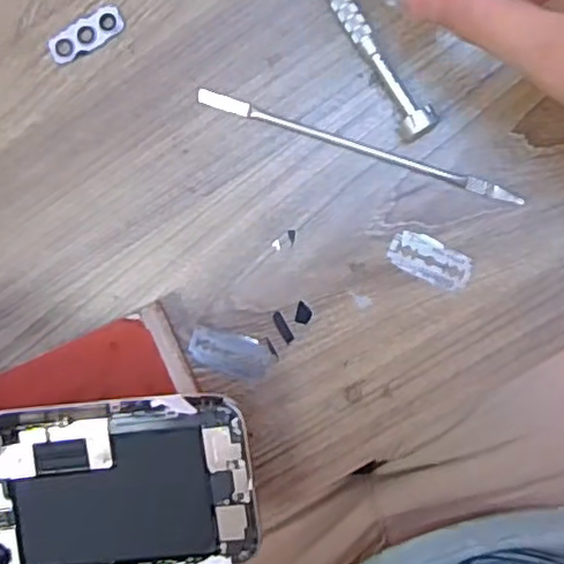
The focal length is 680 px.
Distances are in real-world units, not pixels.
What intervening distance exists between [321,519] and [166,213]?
0.297 metres

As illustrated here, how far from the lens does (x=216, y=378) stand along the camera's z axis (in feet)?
1.201

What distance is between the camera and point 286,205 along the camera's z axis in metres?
0.351

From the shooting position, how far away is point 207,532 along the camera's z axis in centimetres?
32.7

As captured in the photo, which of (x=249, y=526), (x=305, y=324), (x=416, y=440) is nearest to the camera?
(x=249, y=526)

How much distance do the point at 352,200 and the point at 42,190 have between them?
6.49 inches

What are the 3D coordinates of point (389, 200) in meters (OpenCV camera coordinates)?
(0.055, -0.042, 0.344)

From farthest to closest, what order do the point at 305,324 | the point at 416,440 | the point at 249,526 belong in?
the point at 416,440 → the point at 305,324 → the point at 249,526

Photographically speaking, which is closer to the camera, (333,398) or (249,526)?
(249,526)

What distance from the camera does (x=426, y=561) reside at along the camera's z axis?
46.8 cm

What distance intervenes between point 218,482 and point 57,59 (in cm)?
22.9

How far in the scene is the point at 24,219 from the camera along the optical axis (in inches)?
14.33

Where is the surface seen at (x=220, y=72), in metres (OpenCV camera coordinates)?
(-0.032, -0.109, 0.346)

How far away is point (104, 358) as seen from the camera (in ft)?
1.079

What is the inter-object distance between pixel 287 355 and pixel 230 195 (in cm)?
8.9

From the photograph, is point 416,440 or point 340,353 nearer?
point 340,353

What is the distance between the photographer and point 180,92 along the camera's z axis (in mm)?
348

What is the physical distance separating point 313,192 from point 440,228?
67mm

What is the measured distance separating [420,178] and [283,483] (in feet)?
0.572

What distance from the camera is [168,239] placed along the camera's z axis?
1.178ft

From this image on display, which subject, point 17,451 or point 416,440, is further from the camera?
point 416,440

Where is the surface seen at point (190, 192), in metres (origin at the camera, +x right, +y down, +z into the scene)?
(-0.048, -0.047, 0.354)

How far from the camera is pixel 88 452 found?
32.7cm
